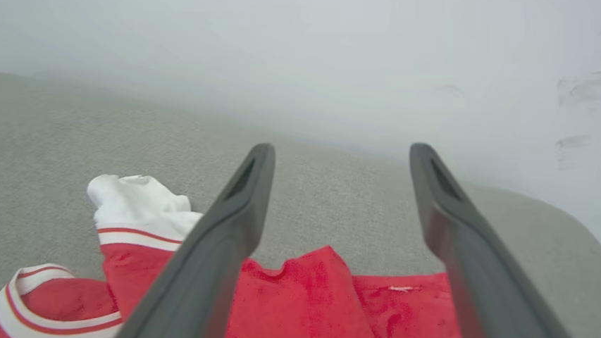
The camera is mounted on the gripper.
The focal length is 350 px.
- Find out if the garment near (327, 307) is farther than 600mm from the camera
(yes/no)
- no
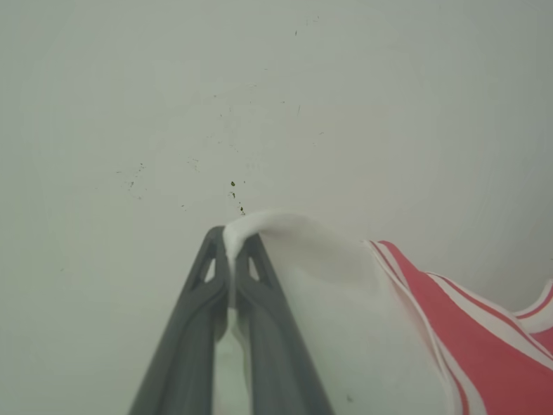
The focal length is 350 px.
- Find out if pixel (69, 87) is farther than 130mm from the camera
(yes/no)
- yes
